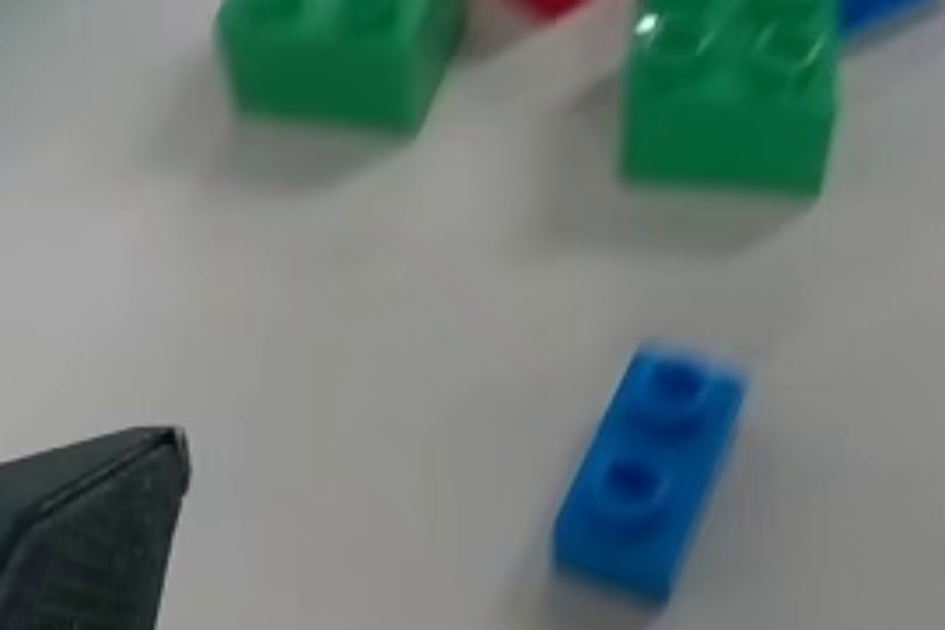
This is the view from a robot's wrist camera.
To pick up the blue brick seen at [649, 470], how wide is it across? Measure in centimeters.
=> 1.7 centimeters.
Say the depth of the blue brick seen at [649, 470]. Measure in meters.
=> 0.169 meters.
